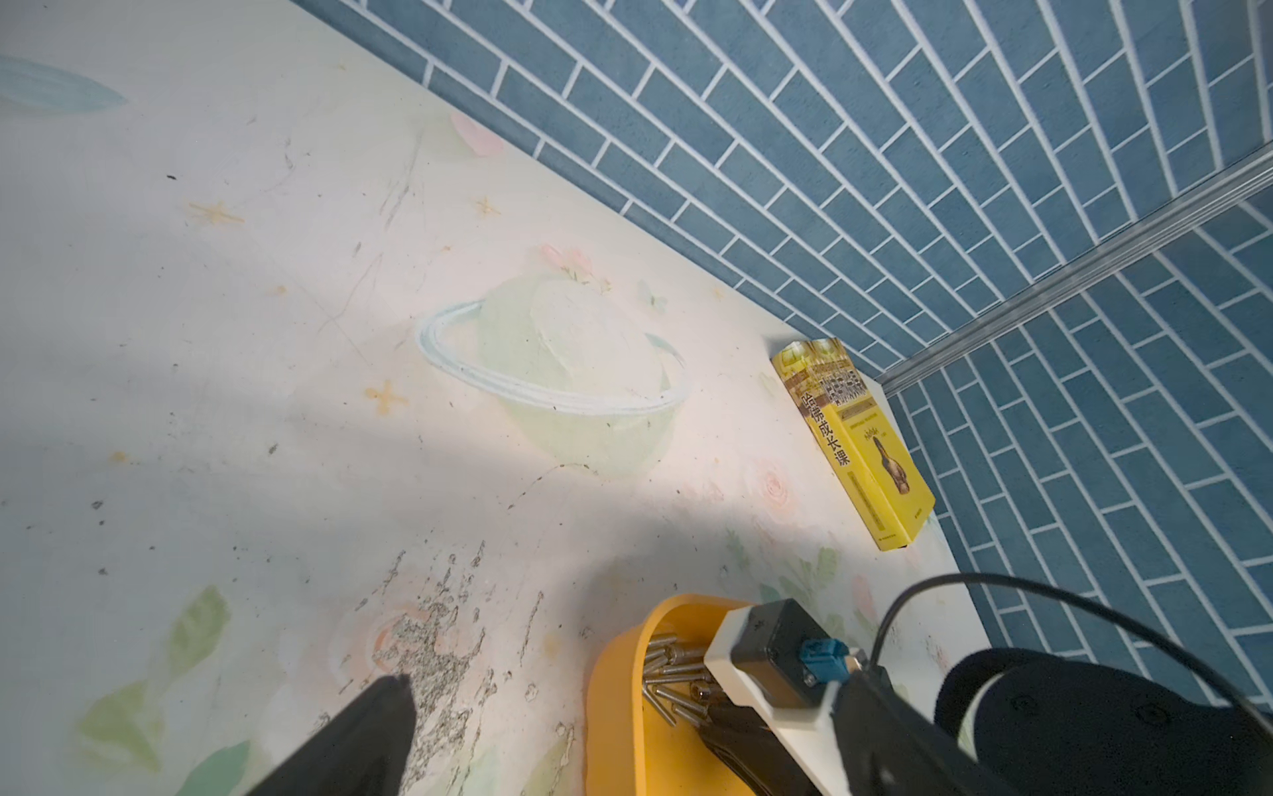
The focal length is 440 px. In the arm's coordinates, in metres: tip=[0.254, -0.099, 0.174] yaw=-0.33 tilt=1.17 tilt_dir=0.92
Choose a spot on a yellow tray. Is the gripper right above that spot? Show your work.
Yellow tray: pixel (665, 747)
Where the gripper would land: (405, 720)
Error right in the picture ≈ 0.155 m
Error up in the picture ≈ -0.010 m
Picture right, in the arm's axes = (cos(yaw), sin(yaw)) = (cos(-0.33), sin(-0.33)) = (0.946, -0.324)
Picture up, in the arm's axes = (-sin(yaw), cos(yaw)) = (0.324, 0.946)
Move = error right × picture right + error up × picture up = 0.155 × (0.946, -0.324) + (-0.010) × (0.324, 0.946) = (0.143, -0.060) m
Target = tip + move = (0.254, -0.099) + (0.143, -0.060) = (0.397, -0.159) m
Distance to move = √(0.143² + (-0.060)²) = 0.155 m
Lined up (within 0.02 m)? 0.155 ≥ 0.02, so no
